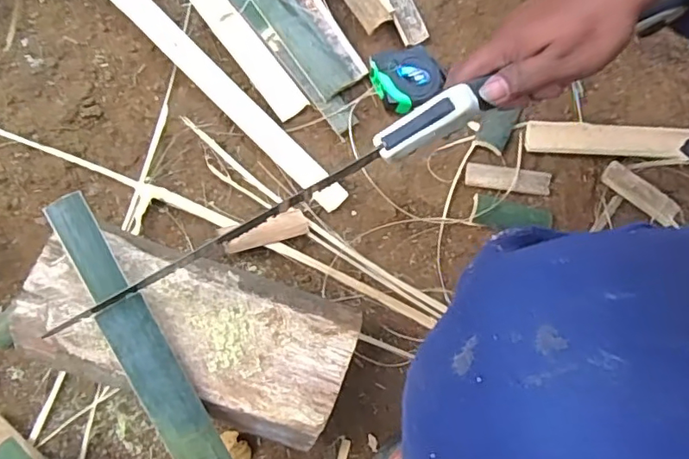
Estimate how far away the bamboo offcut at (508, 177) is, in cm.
61.5
